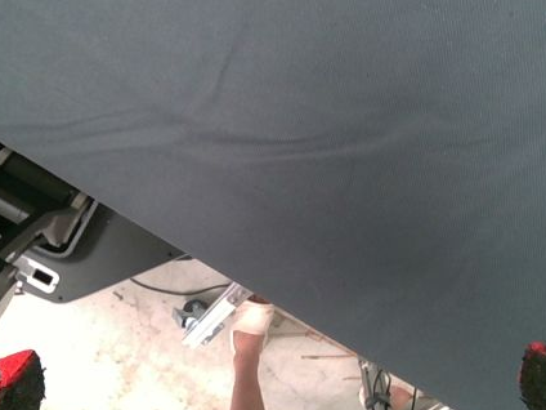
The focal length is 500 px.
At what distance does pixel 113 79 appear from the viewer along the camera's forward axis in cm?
23.3

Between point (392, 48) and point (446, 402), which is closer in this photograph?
point (392, 48)

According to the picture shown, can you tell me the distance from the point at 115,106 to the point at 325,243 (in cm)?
12.9

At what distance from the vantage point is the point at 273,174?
0.25 meters

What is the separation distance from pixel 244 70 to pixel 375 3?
0.208 feet

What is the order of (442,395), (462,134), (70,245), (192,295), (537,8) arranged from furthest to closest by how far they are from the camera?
(192,295)
(70,245)
(442,395)
(462,134)
(537,8)

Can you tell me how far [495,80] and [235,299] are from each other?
1044 mm

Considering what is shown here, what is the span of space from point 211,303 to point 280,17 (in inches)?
45.46

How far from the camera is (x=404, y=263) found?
0.902ft

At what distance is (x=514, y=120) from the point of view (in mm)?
240

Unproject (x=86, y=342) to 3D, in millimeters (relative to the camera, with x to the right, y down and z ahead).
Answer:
(-555, 408, 1419)

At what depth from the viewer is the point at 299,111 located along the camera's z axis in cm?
24.0

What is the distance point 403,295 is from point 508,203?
0.07 m

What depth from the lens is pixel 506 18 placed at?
22.1 centimetres

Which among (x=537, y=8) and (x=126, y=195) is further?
(x=126, y=195)

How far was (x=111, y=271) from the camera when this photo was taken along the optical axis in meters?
0.95

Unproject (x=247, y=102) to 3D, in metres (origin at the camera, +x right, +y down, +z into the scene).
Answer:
(-0.012, -0.048, 0.238)

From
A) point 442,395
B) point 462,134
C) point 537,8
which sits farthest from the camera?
point 442,395

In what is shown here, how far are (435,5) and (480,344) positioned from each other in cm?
19.4

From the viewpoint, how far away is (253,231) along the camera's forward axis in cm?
26.8

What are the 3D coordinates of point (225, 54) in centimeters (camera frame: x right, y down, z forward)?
(-2.2, -6.8, 22.8)

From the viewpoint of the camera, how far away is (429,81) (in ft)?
0.77

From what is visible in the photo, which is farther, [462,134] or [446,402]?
[446,402]
